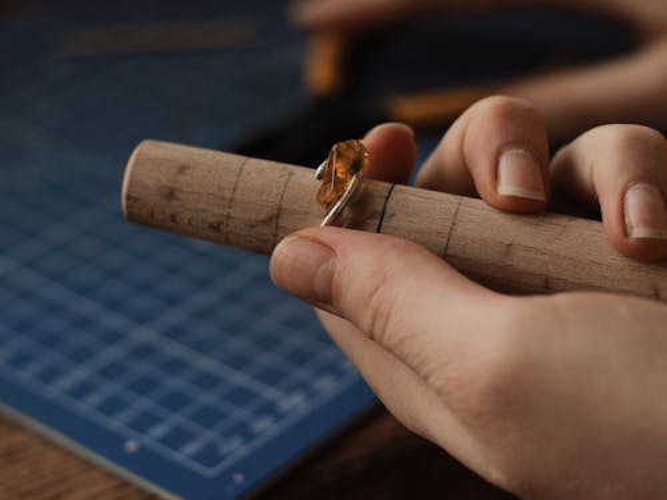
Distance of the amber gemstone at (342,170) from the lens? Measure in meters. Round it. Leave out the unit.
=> 0.36
